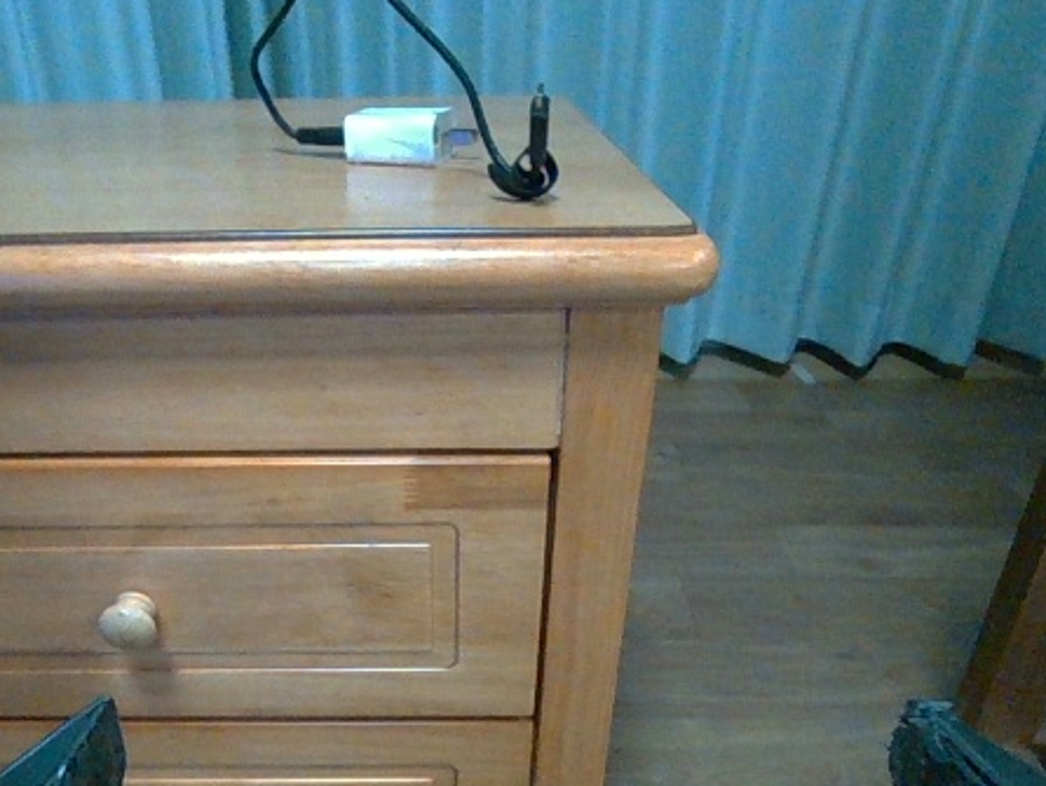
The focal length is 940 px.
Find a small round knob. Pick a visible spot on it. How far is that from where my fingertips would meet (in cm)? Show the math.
Where the fingertips would meet: at (487, 723), depth ~ 10.0 cm
Small round knob: at (127, 625), depth ~ 41.0 cm
Forward = object depth - fingertip depth = 41.0 - 10.0 = 31.0 cm
Right of the fingertips ~ -13.3 cm
Down from the fingertips ~ 2.7 cm
Distance = sqrt(forward**2 + right**2 + down**2) = sqrt(31.0**2 + (-13.3)**2 + 2.7**2) = 33.8 cm
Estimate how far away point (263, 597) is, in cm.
42.4
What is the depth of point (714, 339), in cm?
144.9
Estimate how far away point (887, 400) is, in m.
1.376
